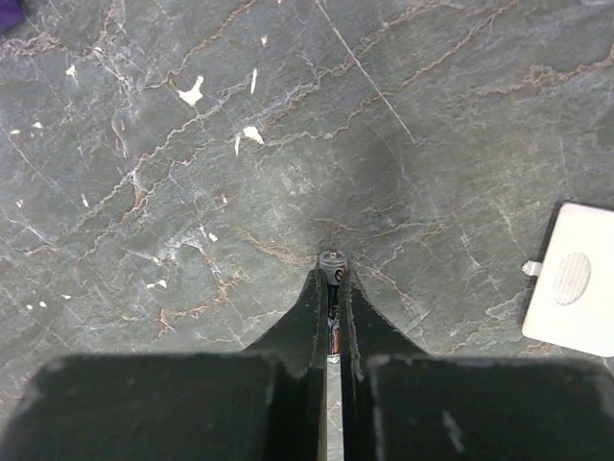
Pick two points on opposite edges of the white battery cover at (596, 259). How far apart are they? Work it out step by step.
Physical size ≈ 4.9 cm
Opposite edges: (572, 349), (609, 211)
Size in the image = √((609 - 572)² + (349 - 211)²) = 143 px
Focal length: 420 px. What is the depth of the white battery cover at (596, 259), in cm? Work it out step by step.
Depth = focal length × physical size / size in the image = 420 × 4.9 / 143 = 14.4 cm
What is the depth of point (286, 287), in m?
0.158
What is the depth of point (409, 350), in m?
0.080
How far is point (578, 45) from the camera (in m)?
0.120
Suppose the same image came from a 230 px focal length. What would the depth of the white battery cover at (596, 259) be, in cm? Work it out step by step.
Depth = focal length × physical size / size in the image = 230 × 4.9 / 143 = 7.9 cm
